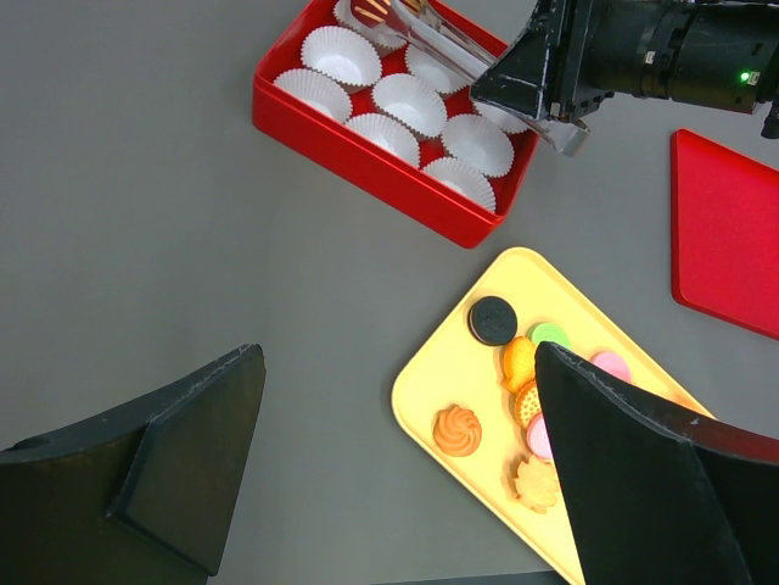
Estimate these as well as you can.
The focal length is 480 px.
To reach the orange cookie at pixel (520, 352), what x, y, z offset in centimetres should be added to the fingertip position? Axes are the camera's: x right, y up, z forward.
Answer:
(10.9, -3.3, 27.0)
the fingertips are the origin. camera axes are x right, y up, z forward. where is the orange swirl, in centimetres?
Answer:
(5.0, -9.0, 23.9)
How would the fingertips need to move, in centimetres along the camera axes x right, y up, z forward, to reach the paper cup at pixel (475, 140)? Give x, y, z.
Answer:
(8.1, 17.5, 33.8)
